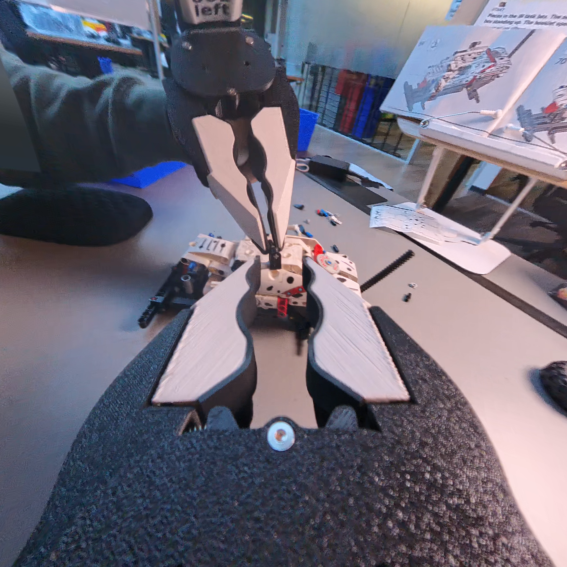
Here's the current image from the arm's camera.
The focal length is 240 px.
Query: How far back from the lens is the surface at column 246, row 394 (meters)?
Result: Looks like 0.074 meters.
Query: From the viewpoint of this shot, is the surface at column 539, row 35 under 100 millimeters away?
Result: no
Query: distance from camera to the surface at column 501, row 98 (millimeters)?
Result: 331 millimeters.
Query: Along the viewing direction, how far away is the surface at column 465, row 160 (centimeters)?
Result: 164.9 centimeters from the camera.
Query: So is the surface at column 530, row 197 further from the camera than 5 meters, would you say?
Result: no
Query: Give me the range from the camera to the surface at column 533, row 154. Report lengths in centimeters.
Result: The surface at column 533, row 154 sits about 30.3 centimeters away.
